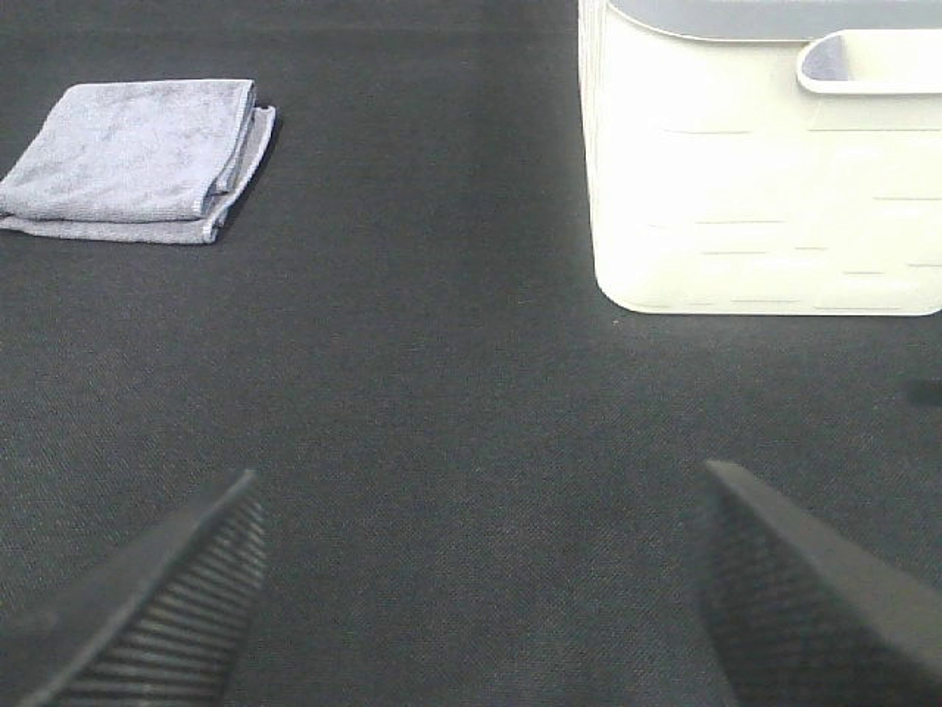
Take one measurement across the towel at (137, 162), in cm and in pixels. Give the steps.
Physical span ≈ 17.4 cm
Edge pixels: (16, 162), (258, 162)
Span in pixels = 258 - 16 = 242 px
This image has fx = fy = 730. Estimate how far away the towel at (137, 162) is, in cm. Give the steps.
Distance = focal length * physical span / span in pixels = 730 * 17.4 / 242 = 52.5 cm
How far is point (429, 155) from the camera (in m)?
0.568
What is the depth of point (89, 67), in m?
0.659
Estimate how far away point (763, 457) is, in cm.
39.6
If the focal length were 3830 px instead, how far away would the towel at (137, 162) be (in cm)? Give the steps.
Distance = focal length * physical span / span in pixels = 3830 * 17.4 / 242 = 275.4 cm
